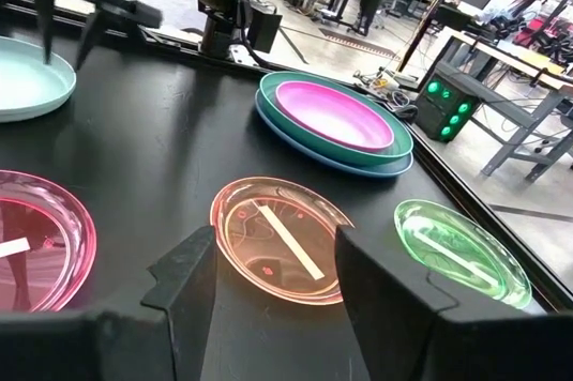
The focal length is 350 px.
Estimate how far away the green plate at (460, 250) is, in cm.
36.9
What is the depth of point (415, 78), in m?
3.86
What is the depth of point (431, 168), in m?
0.57
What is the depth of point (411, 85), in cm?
371.7
